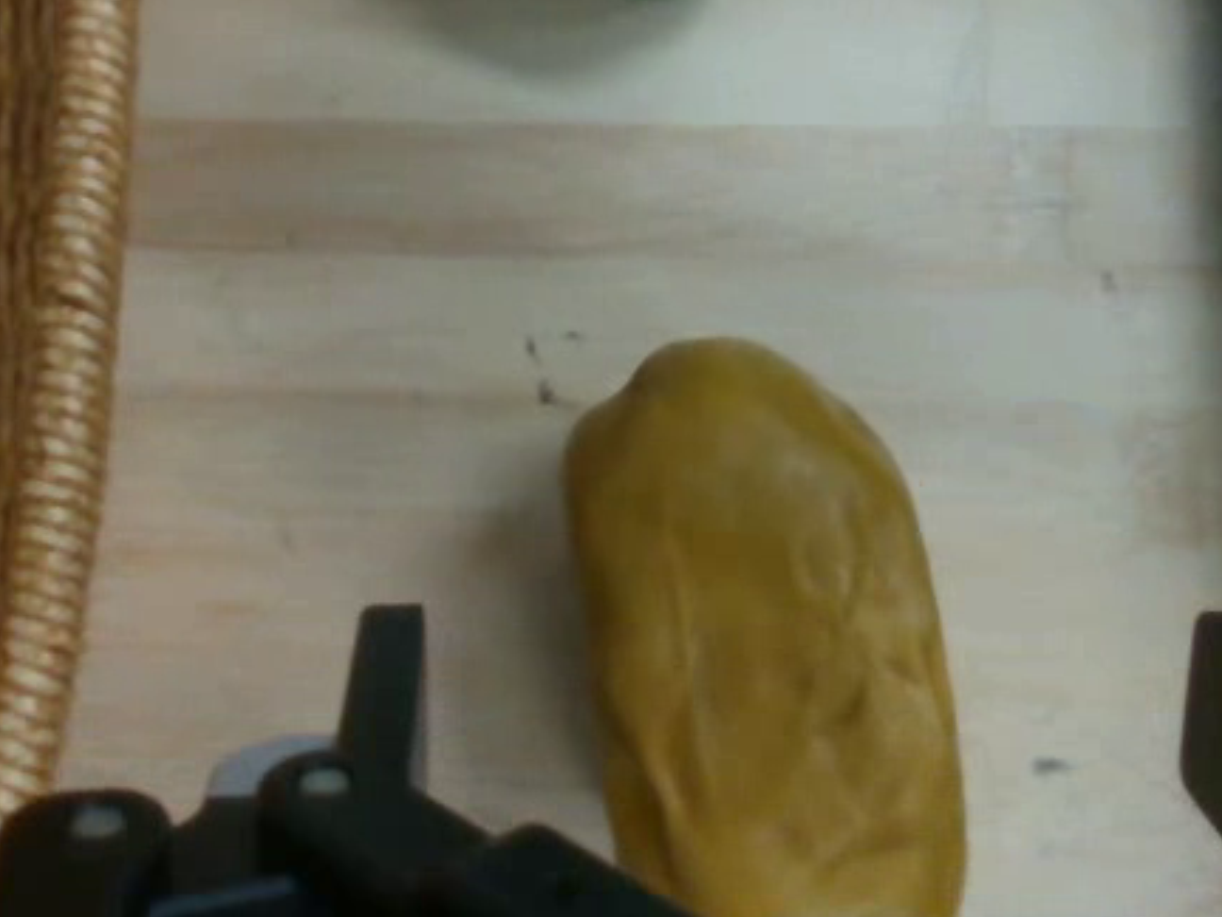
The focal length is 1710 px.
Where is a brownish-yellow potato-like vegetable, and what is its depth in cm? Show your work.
Pixel: (773, 683)
Edge pixels: (595, 662), (937, 617)
Apparent span = sqrt((937 - 595)**2 + (662 - 617)**2) = 345 px
Physical span ~ 4.5 cm
Depth = focal length * physical span / apparent span = 1710 * 4.5 / 345 = 22.3 cm
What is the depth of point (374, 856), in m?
0.12
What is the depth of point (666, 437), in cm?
23.2
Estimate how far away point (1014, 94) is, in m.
0.29
